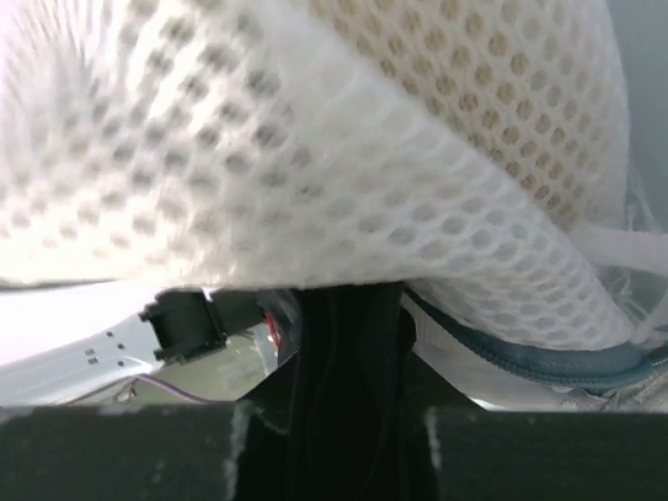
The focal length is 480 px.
Which is closer to where the photo was taken from, point column 166, row 457 or point column 204, row 346?
point column 166, row 457

How far is point column 208, row 447 from where the picture was taken? Give it in millimetres.
32 millimeters

What is the distance between the camera and point column 295, row 451? Give it in millimetres.
43 millimeters

I'm wondering how far point column 295, row 451 is from point column 166, row 457. Give it in millimetres.
15 millimeters

Do you think point column 123, row 330 or point column 571, row 472 is closer to the camera?
point column 571, row 472

